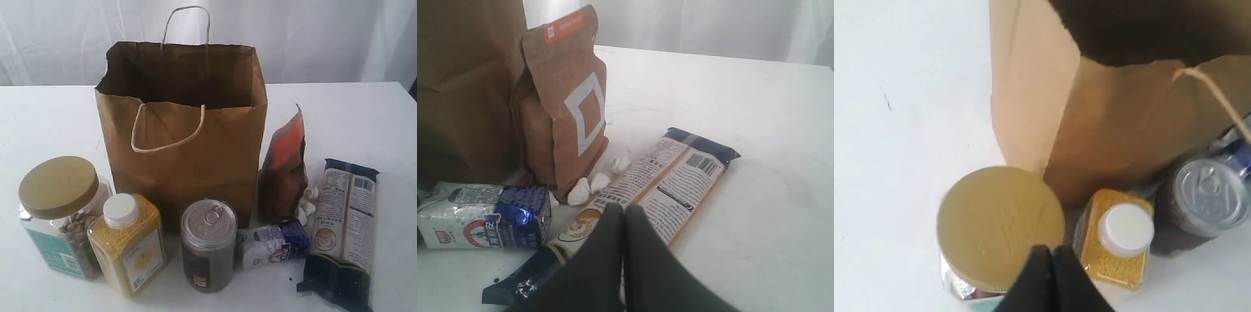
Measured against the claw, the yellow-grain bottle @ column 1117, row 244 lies right.
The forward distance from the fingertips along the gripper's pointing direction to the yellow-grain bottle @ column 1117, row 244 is 149 mm.
